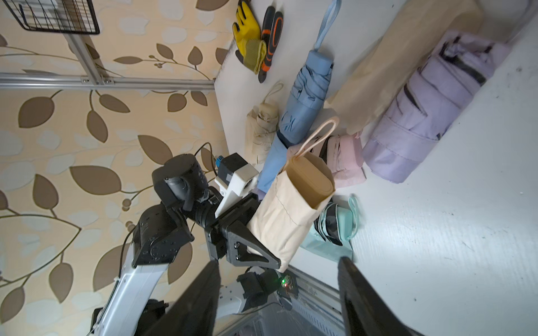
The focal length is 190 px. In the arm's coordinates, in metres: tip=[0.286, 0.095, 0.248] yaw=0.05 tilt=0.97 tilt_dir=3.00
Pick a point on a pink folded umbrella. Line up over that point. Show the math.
Pink folded umbrella: at (343, 163)
Where the gripper would land: (440, 173)
Gap right in the picture ≈ -0.119 m
Gap up in the picture ≈ -0.015 m (measured in the arm's xy plane; from this camera angle, the point appears above the landing spot)
Picture right, in the arm's axes = (cos(yaw), sin(yaw)) = (cos(0.05), sin(0.05)) = (0.999, 0.050)
Picture up, in the arm's axes = (-sin(yaw), cos(yaw)) = (-0.050, 0.999)
Move = gap right × picture right + gap up × picture up = -0.119 × (0.999, 0.050) + (-0.015) × (-0.050, 0.999) = (-0.118, -0.021) m
Target = tip + move = (0.286, 0.095) + (-0.118, -0.021) = (0.168, 0.074) m
Distance to move = √((-0.118)² + (-0.021)²) = 0.120 m
Lined up to begin with (within 0.02 m)? 0.120 ≥ 0.02, so no
